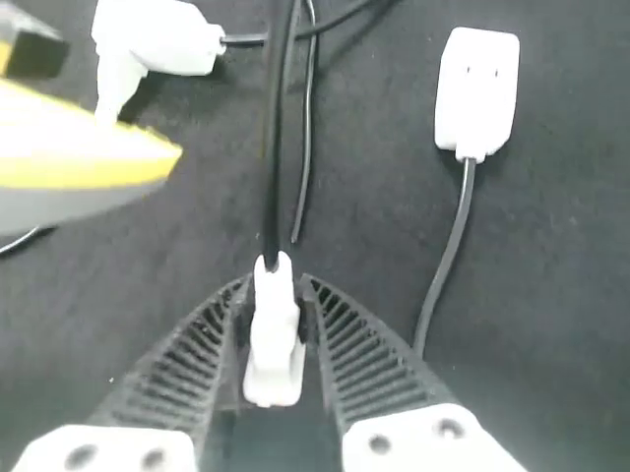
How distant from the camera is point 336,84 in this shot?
0.700ft

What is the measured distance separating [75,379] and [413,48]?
8.31 inches

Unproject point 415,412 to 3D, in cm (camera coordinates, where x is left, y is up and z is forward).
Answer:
(-1.9, -3.3, 8.0)

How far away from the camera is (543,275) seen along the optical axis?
0.611 ft

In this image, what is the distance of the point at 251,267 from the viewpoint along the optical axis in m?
0.193

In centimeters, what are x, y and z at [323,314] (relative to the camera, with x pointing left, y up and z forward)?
(-0.4, -2.1, 11.2)

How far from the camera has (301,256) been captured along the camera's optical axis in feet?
0.635

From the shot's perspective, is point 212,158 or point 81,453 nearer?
point 81,453

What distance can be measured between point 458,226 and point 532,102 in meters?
0.071

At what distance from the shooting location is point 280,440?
0.175 m

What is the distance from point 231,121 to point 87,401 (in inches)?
5.33

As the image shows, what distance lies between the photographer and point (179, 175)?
0.673ft

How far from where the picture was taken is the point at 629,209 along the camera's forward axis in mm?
192

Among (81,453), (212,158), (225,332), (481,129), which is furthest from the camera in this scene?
(212,158)

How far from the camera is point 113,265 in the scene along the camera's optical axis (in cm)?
19.6

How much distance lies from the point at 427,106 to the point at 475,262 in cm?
7.5

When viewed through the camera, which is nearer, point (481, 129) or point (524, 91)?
point (481, 129)

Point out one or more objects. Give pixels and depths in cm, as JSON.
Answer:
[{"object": "white plug", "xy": [274, 338], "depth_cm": 11.7}]
